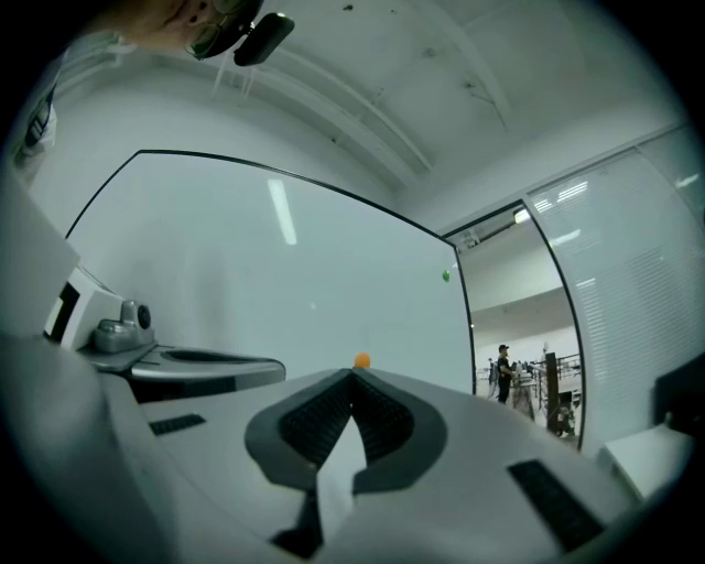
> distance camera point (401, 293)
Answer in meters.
About 0.37 meters.
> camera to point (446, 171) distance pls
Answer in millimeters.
About 1494 millimeters.
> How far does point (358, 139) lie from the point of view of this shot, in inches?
About 56 inches.
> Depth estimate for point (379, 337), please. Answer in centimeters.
About 31 centimeters.
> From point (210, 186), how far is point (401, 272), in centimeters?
About 49 centimeters.
